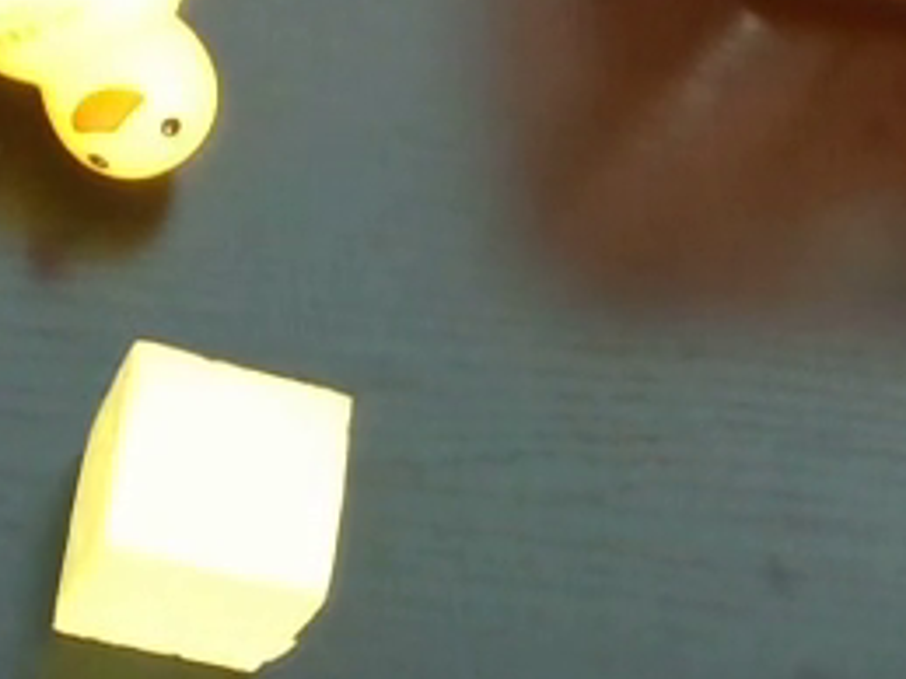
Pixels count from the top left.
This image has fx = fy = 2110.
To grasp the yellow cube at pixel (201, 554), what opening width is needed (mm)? 42 mm.
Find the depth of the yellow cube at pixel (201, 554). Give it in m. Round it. 0.32 m.
